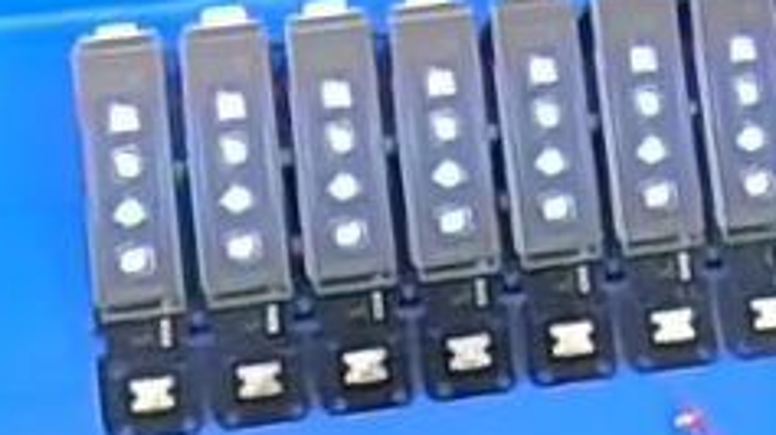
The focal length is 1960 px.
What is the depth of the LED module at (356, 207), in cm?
39.0
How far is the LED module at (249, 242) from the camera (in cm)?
38.7
